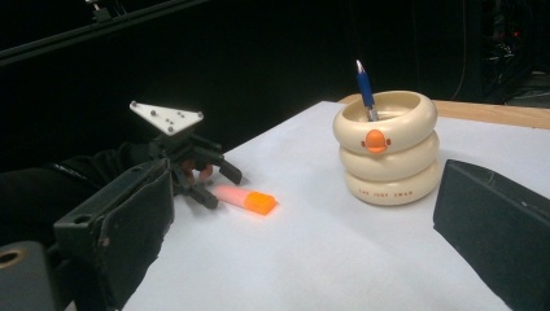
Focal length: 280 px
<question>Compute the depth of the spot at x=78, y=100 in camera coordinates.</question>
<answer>Roughly 37.6 inches.</answer>
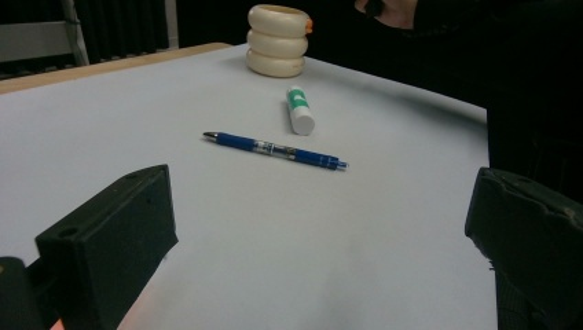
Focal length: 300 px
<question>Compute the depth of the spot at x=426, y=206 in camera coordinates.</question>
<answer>Roughly 10.6 inches.</answer>
